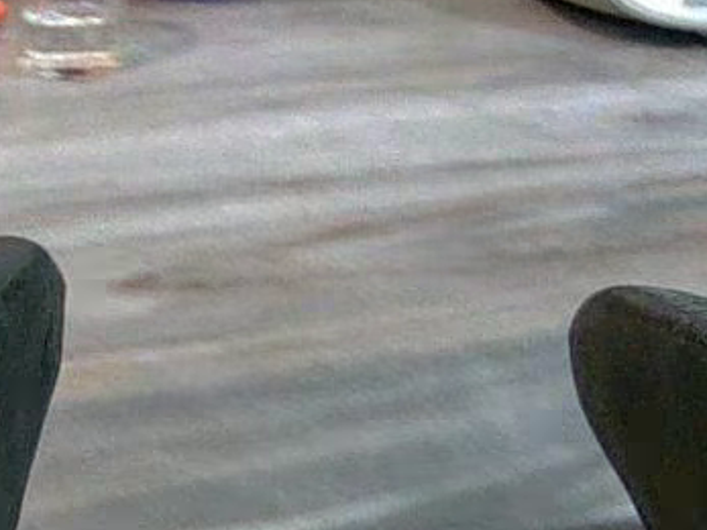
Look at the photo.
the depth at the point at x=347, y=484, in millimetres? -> The camera is separated from the point at x=347, y=484 by 215 millimetres.
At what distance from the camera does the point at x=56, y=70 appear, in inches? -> The distance between the lens and the point at x=56, y=70 is 17.5 inches.
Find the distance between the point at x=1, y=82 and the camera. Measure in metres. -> From the viewpoint of this photo, the point at x=1, y=82 is 0.428 metres away.
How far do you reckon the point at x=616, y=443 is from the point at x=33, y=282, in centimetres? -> In the real scene, the point at x=616, y=443 and the point at x=33, y=282 are separated by 6.9 centimetres, point to point.
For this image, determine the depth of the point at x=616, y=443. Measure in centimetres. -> The point at x=616, y=443 lies at roughly 9.9 centimetres from the camera.
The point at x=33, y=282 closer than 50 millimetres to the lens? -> no
